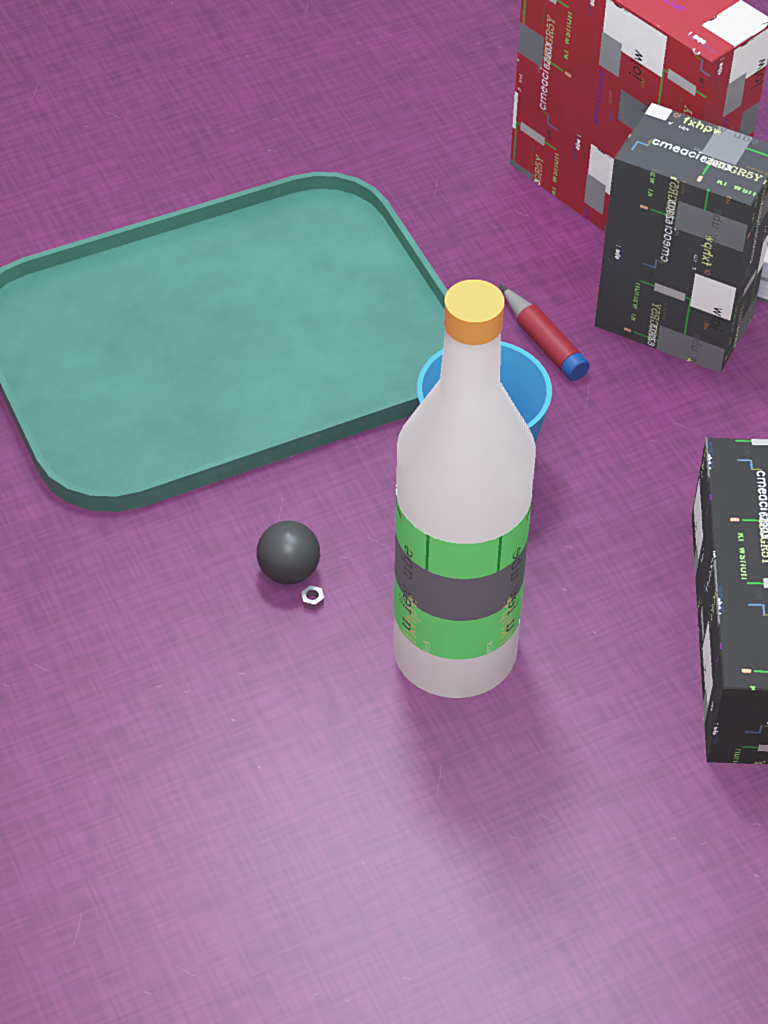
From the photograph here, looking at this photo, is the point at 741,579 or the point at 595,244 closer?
the point at 741,579

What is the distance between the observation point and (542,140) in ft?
5.226

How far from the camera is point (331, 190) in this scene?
161.8 centimetres

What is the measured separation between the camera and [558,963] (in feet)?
4.041

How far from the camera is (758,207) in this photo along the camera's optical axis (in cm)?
141.4

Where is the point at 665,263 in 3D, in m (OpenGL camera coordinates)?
(0.184, 0.163, -1.462)

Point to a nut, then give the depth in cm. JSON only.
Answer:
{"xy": [315, 593], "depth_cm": 138.7}

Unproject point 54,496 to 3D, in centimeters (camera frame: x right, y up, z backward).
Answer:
(-21.2, 1.0, -143.9)

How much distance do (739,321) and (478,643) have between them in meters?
0.342

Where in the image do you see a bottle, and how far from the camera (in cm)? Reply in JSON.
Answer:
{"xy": [462, 511], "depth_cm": 120.4}

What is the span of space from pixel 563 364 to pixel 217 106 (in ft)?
1.209

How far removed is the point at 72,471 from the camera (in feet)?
4.751

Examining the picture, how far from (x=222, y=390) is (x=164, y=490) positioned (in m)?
0.098

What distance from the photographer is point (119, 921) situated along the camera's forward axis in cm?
124.6

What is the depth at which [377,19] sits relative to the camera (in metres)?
1.745

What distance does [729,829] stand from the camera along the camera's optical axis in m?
1.286

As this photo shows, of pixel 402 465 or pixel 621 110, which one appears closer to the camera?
pixel 402 465

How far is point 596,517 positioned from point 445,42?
480mm

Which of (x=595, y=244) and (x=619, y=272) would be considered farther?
(x=595, y=244)
